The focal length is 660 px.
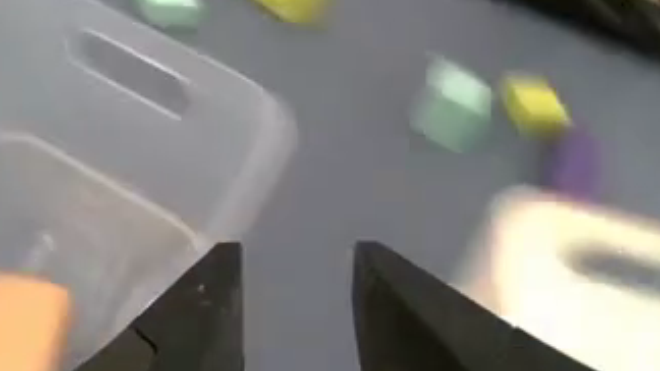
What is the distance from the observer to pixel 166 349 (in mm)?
69

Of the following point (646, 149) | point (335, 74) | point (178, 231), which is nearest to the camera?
point (178, 231)

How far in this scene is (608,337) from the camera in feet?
0.969

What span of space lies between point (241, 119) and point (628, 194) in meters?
0.256

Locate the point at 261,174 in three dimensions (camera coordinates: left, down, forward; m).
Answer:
(0.025, -0.004, 0.233)

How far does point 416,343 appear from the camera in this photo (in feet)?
0.263

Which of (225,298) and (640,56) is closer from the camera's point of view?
(225,298)

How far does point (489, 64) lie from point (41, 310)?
0.329 metres

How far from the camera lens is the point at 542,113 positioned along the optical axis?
16.15 inches

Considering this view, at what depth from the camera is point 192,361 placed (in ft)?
0.217

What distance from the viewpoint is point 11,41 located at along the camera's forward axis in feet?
0.841

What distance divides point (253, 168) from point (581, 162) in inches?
8.87

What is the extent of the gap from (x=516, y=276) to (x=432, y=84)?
0.173 m

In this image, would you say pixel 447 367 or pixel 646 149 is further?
pixel 646 149

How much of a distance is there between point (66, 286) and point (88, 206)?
0.129ft

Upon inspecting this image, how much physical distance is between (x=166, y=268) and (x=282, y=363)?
61 millimetres

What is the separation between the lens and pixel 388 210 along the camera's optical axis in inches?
13.05

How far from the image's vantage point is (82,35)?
0.252 metres

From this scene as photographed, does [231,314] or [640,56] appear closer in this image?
[231,314]

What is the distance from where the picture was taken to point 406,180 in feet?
1.150

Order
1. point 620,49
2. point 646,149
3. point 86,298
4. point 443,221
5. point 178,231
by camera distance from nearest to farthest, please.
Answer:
point 86,298, point 178,231, point 443,221, point 646,149, point 620,49

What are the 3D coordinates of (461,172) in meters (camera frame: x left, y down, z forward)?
(-0.068, -0.007, 0.368)

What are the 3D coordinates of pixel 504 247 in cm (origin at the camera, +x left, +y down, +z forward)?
(-5.7, 2.1, 23.3)
